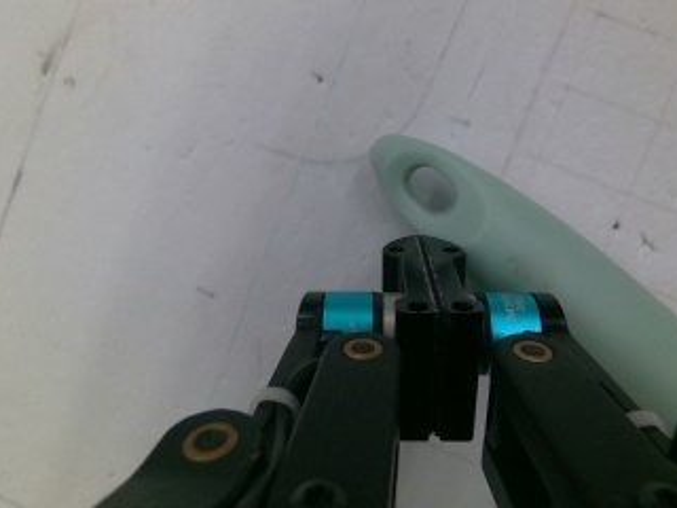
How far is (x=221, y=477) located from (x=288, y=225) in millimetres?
81

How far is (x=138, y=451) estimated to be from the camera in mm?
134

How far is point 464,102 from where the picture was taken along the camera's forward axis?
0.382 ft

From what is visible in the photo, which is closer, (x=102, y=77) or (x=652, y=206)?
(x=652, y=206)

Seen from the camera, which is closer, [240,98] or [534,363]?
[534,363]

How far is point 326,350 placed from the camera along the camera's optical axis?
6.8 centimetres

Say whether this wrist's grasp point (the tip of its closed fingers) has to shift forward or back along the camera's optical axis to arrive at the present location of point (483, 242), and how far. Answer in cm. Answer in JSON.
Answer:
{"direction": "back", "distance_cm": 1.8}

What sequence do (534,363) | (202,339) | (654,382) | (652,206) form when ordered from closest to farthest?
(534,363) → (654,382) → (652,206) → (202,339)

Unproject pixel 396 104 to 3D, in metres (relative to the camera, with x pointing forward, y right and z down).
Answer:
(0.119, 0.015, -0.039)

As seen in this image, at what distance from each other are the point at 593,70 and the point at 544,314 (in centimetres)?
7.4

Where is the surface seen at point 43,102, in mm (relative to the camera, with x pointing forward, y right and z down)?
(137, -84, -43)

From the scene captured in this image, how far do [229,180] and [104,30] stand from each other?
5.6 centimetres

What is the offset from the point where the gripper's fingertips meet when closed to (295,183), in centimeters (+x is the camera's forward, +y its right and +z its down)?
(1.2, -3.0, -2.6)

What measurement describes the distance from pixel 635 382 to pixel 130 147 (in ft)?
0.455

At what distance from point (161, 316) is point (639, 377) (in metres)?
0.119

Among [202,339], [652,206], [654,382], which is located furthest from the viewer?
[202,339]

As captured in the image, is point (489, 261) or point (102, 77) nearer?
point (489, 261)

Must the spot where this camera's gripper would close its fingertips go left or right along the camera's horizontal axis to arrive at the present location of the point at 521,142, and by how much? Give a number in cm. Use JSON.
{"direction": "right", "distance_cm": 2.8}

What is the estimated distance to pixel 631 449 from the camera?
47 millimetres

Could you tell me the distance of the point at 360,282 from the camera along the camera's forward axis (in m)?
0.122

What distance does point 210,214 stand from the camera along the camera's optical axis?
0.423ft

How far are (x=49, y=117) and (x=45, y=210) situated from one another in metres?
0.027

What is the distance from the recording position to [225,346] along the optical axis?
0.422 ft

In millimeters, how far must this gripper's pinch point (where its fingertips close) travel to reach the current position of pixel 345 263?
20

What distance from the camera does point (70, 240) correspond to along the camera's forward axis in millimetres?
136

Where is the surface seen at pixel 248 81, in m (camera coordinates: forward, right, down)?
(0.126, -0.024, -0.047)

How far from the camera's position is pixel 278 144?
12.5 centimetres
